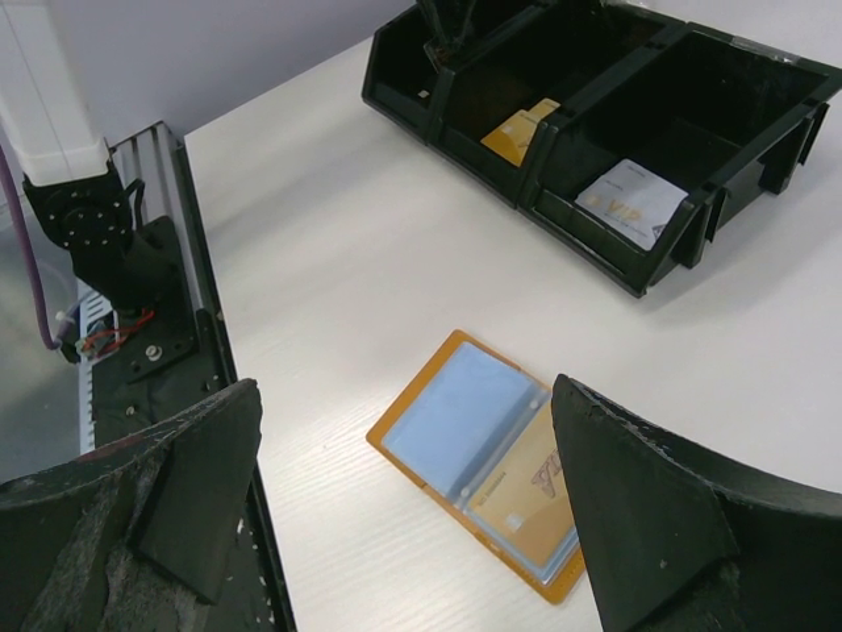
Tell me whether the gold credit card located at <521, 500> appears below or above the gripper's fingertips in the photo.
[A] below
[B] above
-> [A]
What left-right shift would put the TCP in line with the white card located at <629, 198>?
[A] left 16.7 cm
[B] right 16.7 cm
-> [B]
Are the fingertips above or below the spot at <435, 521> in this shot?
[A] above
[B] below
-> [A]
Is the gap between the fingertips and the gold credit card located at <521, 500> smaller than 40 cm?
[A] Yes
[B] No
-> [A]
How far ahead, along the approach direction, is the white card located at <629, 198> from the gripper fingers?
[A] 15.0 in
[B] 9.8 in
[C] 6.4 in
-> [B]
